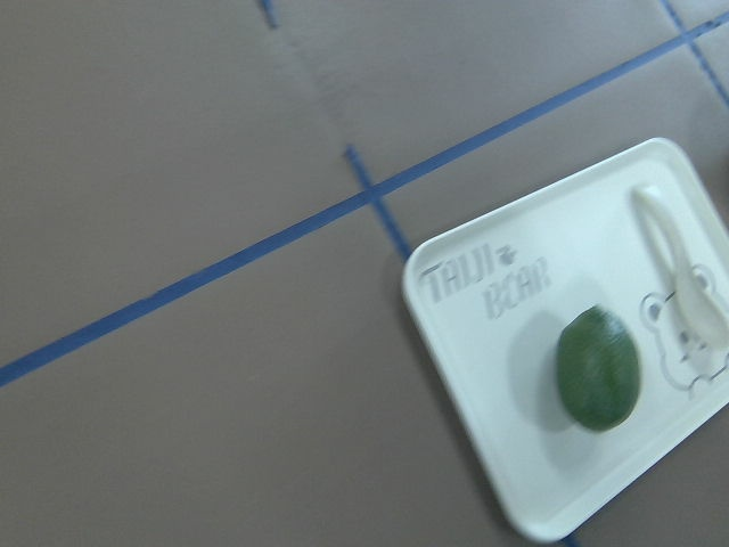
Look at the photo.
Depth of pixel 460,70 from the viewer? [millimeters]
Around 443 mm.
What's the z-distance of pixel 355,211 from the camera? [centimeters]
I'd say 38.3 cm.
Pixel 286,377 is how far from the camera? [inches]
Looks like 13.4 in.
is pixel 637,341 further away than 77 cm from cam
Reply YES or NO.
NO
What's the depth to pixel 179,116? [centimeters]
36.0 cm, roughly.
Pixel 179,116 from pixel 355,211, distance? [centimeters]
Looks like 13.6 cm.
